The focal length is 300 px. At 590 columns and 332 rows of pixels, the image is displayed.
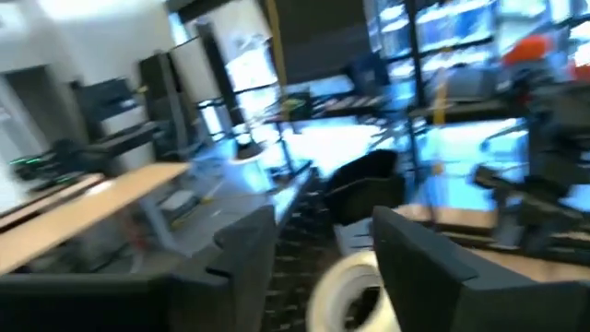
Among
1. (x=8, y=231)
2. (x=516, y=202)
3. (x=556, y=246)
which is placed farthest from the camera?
(x=8, y=231)

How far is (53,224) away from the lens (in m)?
1.858

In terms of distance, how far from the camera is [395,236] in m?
0.089

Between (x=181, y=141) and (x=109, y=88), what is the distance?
2.702ft

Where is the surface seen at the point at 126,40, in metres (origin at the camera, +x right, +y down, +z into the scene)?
(-1.791, -1.351, 3.098)

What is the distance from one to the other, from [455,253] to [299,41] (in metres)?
2.529

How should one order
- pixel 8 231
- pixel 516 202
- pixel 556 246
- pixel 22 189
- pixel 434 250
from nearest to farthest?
pixel 434 250
pixel 516 202
pixel 556 246
pixel 8 231
pixel 22 189

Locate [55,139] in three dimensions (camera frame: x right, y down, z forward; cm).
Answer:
(-221.9, -26.9, 270.7)

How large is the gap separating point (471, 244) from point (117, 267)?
110.82 inches

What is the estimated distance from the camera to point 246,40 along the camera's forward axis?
301.6 centimetres

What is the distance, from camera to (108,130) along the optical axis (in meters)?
2.808

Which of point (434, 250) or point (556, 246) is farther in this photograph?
point (556, 246)

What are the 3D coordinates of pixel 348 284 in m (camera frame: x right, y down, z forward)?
(0.058, 0.132, 0.340)

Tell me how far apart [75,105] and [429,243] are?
3323 mm

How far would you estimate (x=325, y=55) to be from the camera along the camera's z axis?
233.0 centimetres

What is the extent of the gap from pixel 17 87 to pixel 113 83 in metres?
0.720

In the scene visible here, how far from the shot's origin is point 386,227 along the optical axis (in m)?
0.097

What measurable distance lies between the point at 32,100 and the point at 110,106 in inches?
23.27

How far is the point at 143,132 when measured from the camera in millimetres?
2729

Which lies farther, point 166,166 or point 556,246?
point 166,166

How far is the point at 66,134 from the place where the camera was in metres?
2.767

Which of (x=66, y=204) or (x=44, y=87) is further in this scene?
(x=44, y=87)

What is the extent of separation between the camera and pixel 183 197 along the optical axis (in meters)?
3.216
